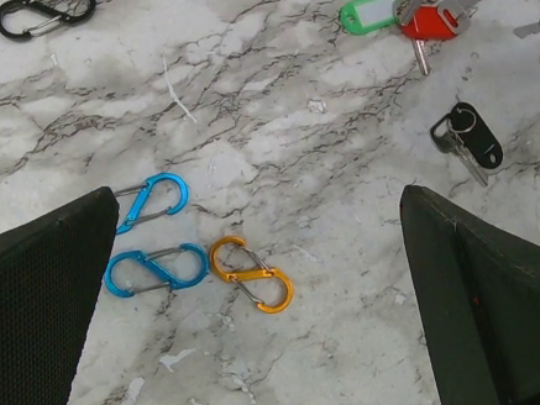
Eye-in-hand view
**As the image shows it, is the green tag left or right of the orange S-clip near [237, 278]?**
right

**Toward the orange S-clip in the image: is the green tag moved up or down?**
down

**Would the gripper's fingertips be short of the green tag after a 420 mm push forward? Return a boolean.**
false

